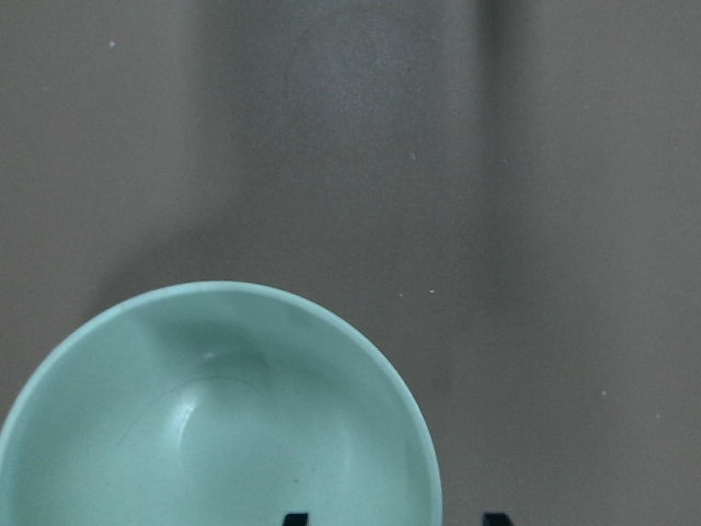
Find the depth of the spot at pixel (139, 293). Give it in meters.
0.210 m
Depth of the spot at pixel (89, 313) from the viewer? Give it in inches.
8.2 in
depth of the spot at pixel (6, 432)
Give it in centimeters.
15.0 cm
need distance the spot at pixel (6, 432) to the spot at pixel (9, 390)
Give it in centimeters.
6.7 cm
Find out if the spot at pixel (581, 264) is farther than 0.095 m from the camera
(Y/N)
Y
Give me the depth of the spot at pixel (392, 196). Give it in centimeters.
21.6 cm
